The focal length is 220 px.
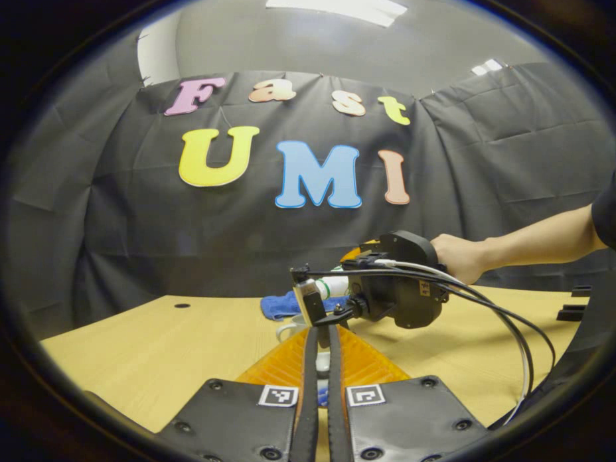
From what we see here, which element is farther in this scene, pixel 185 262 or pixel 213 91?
pixel 213 91

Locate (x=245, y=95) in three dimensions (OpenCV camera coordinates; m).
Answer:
(-0.335, -0.784, 0.851)

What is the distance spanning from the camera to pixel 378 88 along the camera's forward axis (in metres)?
1.02

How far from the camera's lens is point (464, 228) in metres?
0.83

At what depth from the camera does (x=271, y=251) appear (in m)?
0.79

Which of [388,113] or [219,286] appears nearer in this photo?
[219,286]

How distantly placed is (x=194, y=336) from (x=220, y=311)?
208 mm

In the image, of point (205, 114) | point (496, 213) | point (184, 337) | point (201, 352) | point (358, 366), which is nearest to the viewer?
point (358, 366)

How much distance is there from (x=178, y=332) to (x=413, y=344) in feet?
1.63

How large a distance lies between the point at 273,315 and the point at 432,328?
388mm

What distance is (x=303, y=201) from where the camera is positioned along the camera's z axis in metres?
0.82

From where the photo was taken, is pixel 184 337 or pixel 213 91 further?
pixel 213 91

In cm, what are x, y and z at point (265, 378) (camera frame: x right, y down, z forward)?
(-2.1, 7.4, 7.3)

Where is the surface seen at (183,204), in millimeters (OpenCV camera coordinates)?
(-494, -119, 741)

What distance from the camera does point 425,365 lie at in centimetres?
22.3

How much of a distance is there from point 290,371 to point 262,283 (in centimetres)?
73.4

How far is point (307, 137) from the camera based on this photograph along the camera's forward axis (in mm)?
866

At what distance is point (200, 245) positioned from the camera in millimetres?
750

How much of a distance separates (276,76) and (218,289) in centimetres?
127.0

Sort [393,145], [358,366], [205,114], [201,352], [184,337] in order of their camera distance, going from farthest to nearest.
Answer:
[393,145] > [205,114] > [184,337] > [201,352] > [358,366]

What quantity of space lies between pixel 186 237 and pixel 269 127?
63.0 centimetres

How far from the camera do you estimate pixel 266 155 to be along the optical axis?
2.686 ft

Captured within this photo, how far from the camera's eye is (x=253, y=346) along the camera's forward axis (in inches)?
13.75
